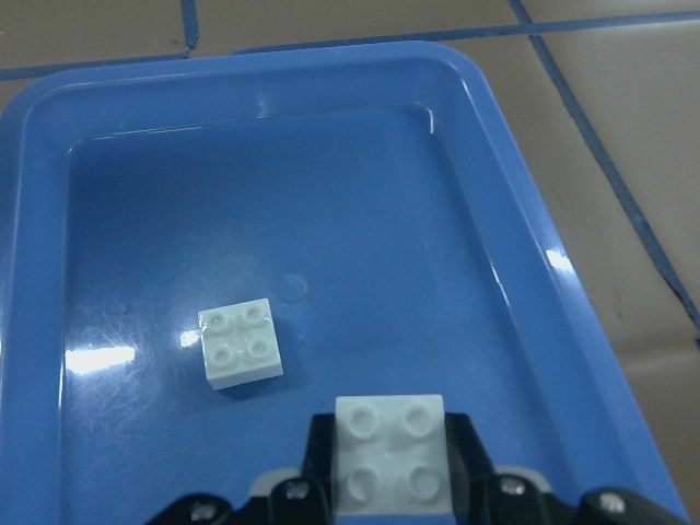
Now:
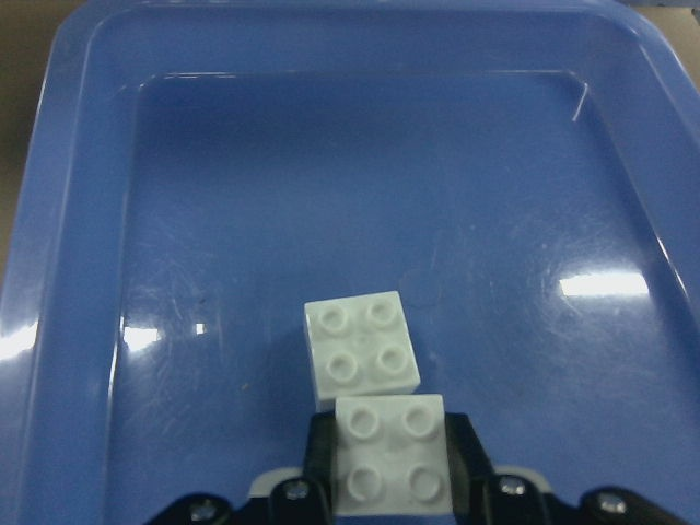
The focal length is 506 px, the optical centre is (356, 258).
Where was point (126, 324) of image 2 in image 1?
[69, 335]
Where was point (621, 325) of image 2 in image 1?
[446, 301]
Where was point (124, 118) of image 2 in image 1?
[58, 177]
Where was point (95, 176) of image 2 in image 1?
[37, 227]
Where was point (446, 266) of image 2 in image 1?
[313, 269]
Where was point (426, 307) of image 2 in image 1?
[296, 302]
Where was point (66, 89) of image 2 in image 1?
[8, 163]
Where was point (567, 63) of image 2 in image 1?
[416, 96]
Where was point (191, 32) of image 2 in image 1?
[106, 103]
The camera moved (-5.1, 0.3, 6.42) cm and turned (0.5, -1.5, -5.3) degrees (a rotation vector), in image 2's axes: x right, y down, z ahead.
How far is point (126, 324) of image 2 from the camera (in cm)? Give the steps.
In image 1: (69, 335)
Lens distortion: small
Without the rotation = (69, 335) rotated by (-0.5, 1.5, 5.3) degrees = (80, 312)
Parallax in x = 80 − 126 = -46 px
Pixels from centre = 80 − 356 = -276 px
Depth = (focal length × move right − pixels from centre × move ahead) / parallax = (506 × (-5.1) − (-276) × 6.42) / (-46) = (-2580.6 − (-1771.92)) / (-46) = -808.68 / (-46) = 17.6 cm
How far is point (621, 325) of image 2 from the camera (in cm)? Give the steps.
In image 1: (446, 301)
Lens distortion: small
Without the rotation = (446, 301) rotated by (-0.5, 1.5, 5.3) degrees = (455, 314)
Parallax in x = 455 − 621 = -166 px
Pixels from centre = 455 − 356 = 99 px
Depth = (focal length × move right − pixels from centre × move ahead) / parallax = (506 × (-5.1) − 99 × 6.42) / (-166) = (-2580.6 − 635.58) / (-166) = -3216.18 / (-166) = 19.4 cm
